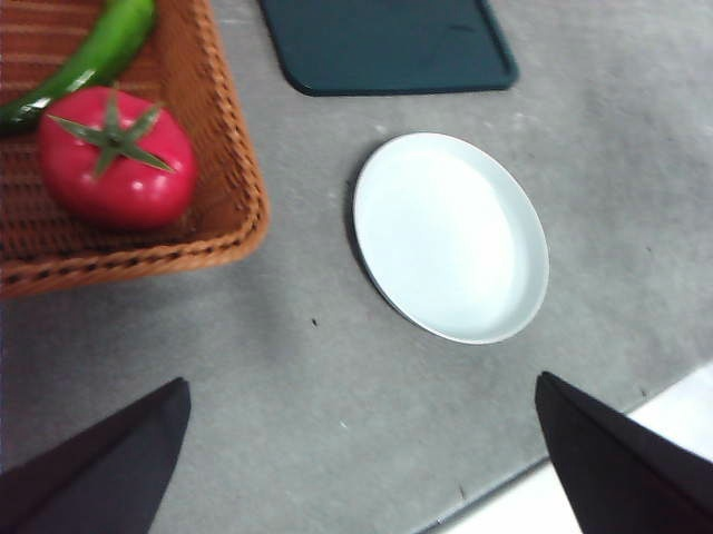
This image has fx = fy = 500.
> Okay, the pale grey plate located at [452, 235] versus the brown wicker basket located at [227, 211]: which one's closer to the camera?
The brown wicker basket.
> quick check: the tomato located at [117, 172] or the spot at [279, 456] closer to cam?
The tomato located at [117, 172].
> I want to know how far the black tray located at [383, 45] is from the camera. I need it in centimetres.
48.2 cm.
> Can you tell me which is farther away, the spot at [695, 323] or the green pepper located at [84, 60]?
The spot at [695, 323].
